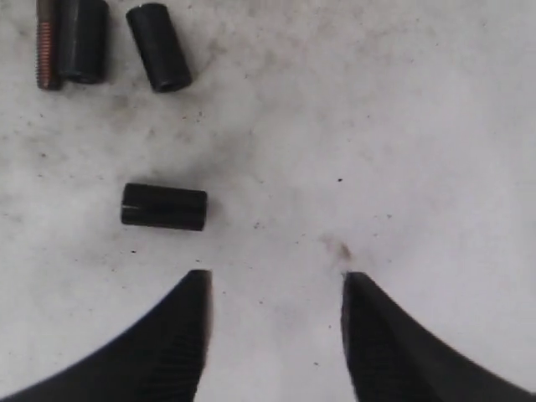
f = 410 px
the white cloth distance from viewpoint (cm) = 22
the black sleeve length estimate (cm) = 3
the black sleeve depth from viewpoint (cm) = 17
